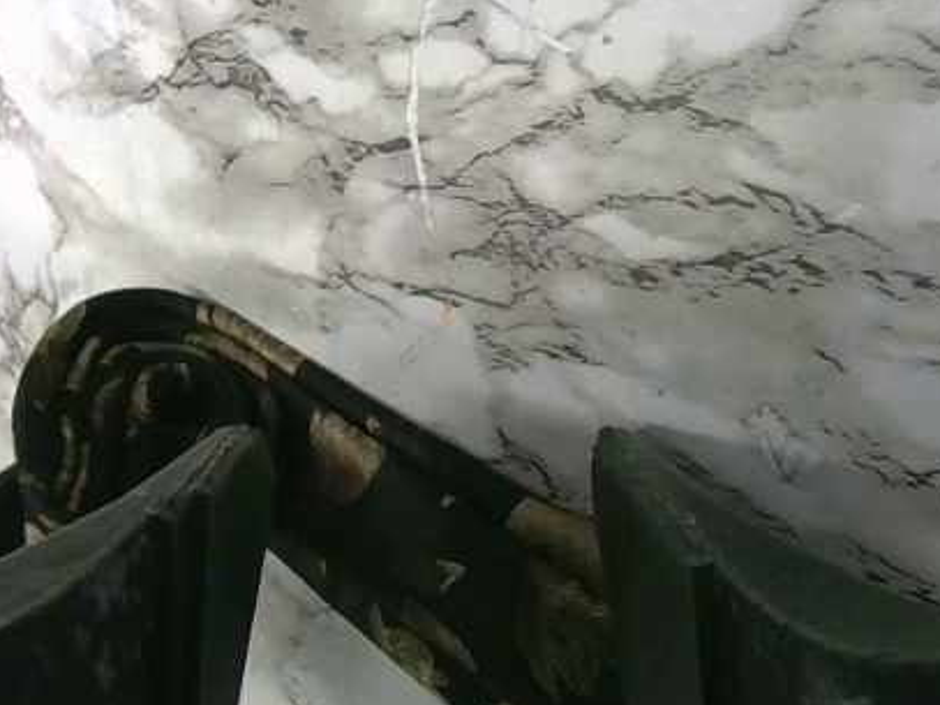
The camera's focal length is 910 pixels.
Q1. if the hand moves 6 cm straight ahead, does it still fall short of the roll at (121, 384)
Write 1 for yes and 0 for no.
A1. 0

Q2. To center the gripper on the roll at (121, 384), go left or right?
A2. left

